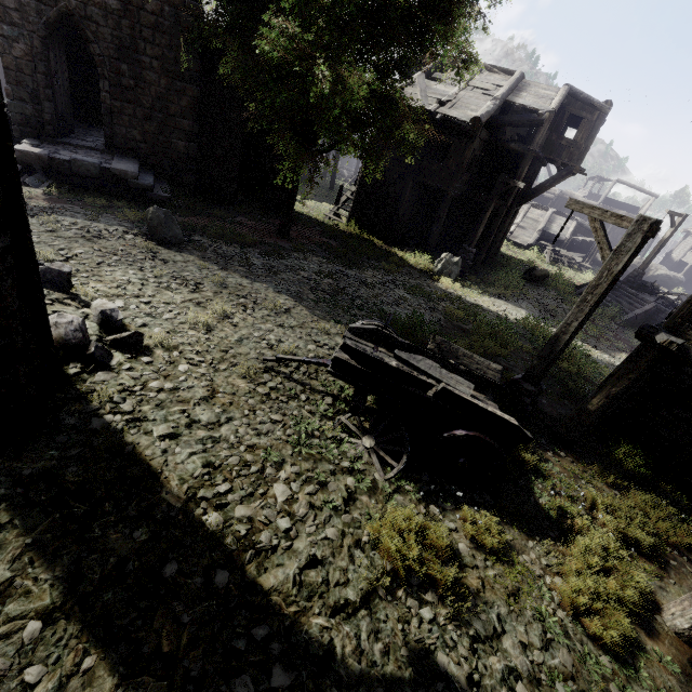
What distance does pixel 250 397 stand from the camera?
5328 millimetres

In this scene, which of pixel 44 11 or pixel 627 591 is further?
pixel 44 11

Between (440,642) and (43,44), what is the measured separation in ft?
62.2

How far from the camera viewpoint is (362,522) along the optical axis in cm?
407

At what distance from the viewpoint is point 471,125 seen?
51.9 feet

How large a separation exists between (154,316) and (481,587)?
655cm

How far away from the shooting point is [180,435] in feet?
14.1

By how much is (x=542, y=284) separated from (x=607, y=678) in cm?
2349

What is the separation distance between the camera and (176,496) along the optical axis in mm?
3594

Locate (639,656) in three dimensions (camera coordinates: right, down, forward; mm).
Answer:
(3240, 3431, 3818)

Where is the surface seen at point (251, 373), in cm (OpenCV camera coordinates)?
(-156, 46, 572)

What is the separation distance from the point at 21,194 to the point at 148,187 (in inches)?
463

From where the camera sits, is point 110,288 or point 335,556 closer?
point 335,556

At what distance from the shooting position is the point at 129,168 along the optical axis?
42.1ft

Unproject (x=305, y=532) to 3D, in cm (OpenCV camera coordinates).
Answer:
(-44, 201, 373)

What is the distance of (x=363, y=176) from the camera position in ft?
63.1

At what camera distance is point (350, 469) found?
4715mm

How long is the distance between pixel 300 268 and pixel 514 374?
7.31 m

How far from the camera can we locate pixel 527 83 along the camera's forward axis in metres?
18.0

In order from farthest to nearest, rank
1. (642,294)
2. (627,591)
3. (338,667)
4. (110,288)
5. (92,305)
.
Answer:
(642,294)
(110,288)
(92,305)
(627,591)
(338,667)

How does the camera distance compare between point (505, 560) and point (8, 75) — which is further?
point (8, 75)

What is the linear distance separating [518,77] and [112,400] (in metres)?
23.0

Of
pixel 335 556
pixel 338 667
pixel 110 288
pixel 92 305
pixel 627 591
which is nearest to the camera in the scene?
pixel 338 667
